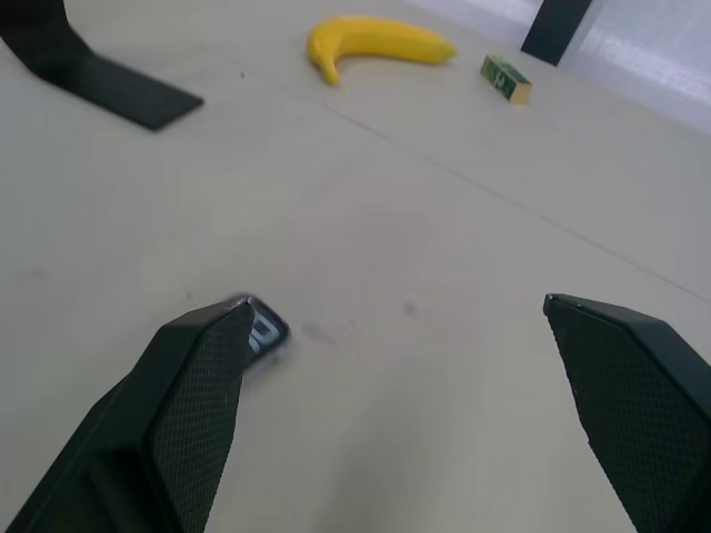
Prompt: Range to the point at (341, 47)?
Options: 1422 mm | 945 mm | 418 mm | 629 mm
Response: 418 mm

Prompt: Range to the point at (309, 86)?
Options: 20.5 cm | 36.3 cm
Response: 36.3 cm

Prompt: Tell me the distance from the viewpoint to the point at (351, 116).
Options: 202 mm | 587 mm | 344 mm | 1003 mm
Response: 344 mm

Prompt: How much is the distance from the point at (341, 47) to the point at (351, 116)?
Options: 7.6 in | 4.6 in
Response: 4.6 in

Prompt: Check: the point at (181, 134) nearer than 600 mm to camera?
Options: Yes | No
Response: Yes

